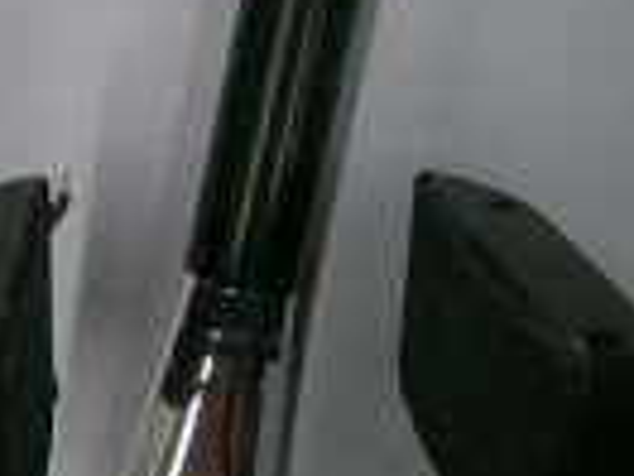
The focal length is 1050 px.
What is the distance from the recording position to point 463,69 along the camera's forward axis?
110mm

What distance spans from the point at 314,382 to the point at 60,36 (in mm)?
48

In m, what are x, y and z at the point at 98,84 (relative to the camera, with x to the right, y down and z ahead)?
(-0.025, -0.017, 0.115)

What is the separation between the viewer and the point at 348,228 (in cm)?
11.4

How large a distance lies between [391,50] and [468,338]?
38 millimetres

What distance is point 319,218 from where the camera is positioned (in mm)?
114

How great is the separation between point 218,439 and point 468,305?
2.9 centimetres

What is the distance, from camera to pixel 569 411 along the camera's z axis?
0.072 meters

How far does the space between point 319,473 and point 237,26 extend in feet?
0.161

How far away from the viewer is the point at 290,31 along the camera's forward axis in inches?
4.10

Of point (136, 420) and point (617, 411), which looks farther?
point (136, 420)

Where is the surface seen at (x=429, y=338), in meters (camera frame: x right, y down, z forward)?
(0.009, 0.009, 0.093)

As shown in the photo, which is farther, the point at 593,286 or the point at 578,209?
the point at 578,209

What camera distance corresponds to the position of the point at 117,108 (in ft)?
0.379

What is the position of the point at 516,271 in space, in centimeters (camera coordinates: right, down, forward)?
(1.4, 0.2, 8.0)

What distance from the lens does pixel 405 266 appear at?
0.112 metres

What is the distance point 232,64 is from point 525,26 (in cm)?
2.9

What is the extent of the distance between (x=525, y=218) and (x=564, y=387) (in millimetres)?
21

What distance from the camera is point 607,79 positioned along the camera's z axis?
0.356 ft

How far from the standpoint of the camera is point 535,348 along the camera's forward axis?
0.075m
